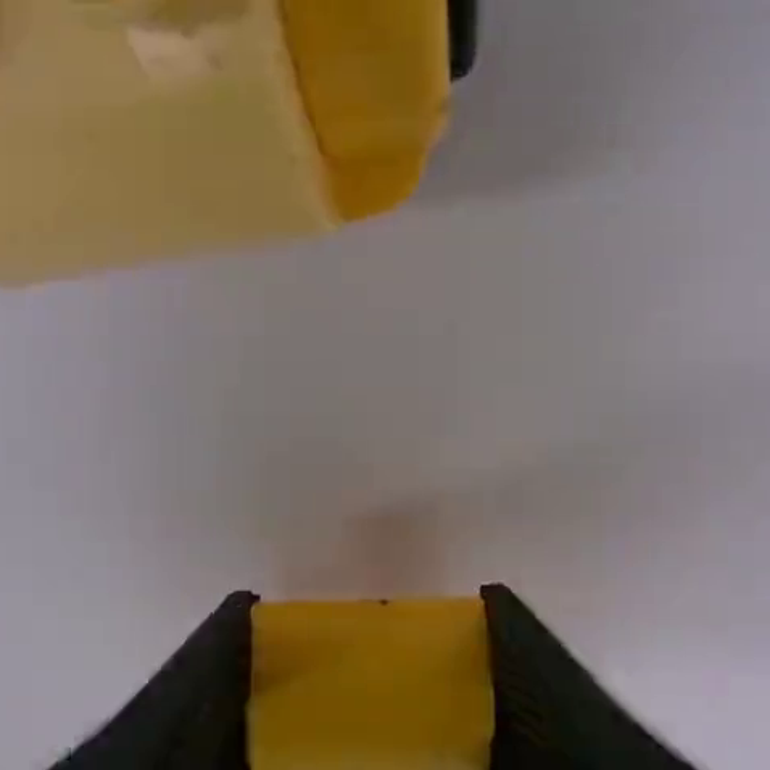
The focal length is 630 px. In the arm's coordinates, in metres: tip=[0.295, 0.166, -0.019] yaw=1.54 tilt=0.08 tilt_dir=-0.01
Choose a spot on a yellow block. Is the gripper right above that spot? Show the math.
Yellow block: pixel (371, 709)
Going straight down, the gripper lands at: (373, 625)
Offset right in the picture ≈ 0.000 m
Offset up in the picture ≈ 0.005 m, after correcting for the viewing angle (in raw pixels, the point is below the landing spot)
Picture right, in the arm's axes = (cos(yaw), sin(yaw)) = (cos(1.54), sin(1.54)) = (0.031, 1.000)
Picture up, in the arm's axes = (-sin(yaw), cos(yaw)) = (-1.000, 0.031)
Move = offset right × picture right + offset up × picture up = 0.000 × (0.031, 1.000) + 0.005 × (-1.000, 0.031) = (-0.005, 0.000) m
New position = tip + move = (0.295, 0.166) + (-0.005, 0.000) = (0.290, 0.166) m
Length of the move = √((-0.005)² + 0.000²) = 0.005 m
Lined up (within 0.02 m)? 0.005 < 0.02, so yes
